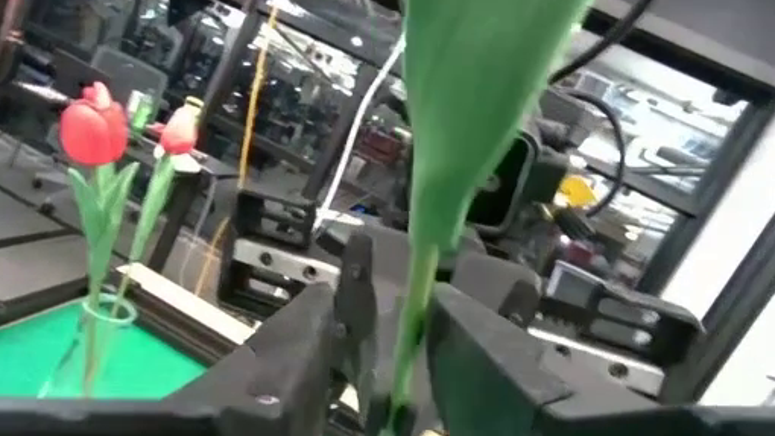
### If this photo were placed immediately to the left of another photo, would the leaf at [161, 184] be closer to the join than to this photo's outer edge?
no

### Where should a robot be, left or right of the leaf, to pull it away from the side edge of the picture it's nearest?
right

